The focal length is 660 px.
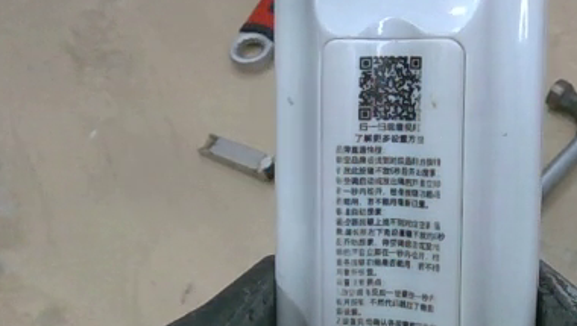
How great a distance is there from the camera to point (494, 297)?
0.342 ft

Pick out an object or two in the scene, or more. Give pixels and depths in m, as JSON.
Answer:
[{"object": "white remote control", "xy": [413, 12], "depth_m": 0.105}]

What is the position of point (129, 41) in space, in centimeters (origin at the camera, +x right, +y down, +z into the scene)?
(-11.7, -9.2, 52.9)

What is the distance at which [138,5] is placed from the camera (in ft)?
1.807

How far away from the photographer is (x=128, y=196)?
0.446 m

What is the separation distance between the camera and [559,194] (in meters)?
0.380

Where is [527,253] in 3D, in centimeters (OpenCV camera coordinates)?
(4.0, 1.5, 10.5)

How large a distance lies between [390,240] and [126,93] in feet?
1.361

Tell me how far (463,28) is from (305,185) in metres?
0.038

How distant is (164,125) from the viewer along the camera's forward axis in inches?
18.65

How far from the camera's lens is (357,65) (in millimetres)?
109

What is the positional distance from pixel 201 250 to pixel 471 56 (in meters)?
0.327

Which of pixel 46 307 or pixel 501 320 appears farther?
pixel 46 307

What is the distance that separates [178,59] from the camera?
1.666 ft

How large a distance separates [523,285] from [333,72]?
0.048m

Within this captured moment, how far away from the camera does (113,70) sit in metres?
0.513

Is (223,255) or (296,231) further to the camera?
(223,255)
